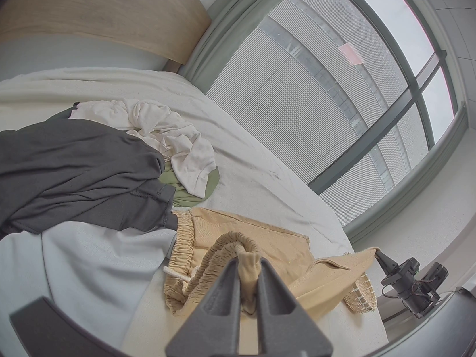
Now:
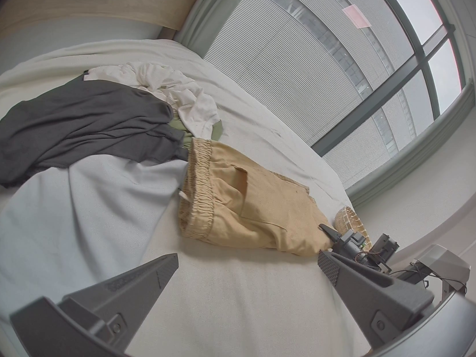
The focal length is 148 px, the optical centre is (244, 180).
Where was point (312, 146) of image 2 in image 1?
[310, 183]
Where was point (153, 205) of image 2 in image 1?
[135, 282]
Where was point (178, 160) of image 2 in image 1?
[165, 229]
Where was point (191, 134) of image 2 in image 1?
[183, 188]
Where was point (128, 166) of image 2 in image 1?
[107, 235]
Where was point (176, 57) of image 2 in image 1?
[178, 92]
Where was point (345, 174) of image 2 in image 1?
[342, 209]
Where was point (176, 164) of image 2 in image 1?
[162, 234]
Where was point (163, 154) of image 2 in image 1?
[147, 222]
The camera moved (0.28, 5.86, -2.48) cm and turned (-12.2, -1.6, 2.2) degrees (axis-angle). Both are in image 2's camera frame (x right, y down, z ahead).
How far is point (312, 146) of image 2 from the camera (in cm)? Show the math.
In image 1: (310, 183)
Lens distortion: too large to triangulate
Depth ≈ 145.8 cm
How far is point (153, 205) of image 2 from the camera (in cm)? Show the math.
In image 1: (135, 282)
Lens distortion: too large to triangulate
Depth ≈ 17.2 cm
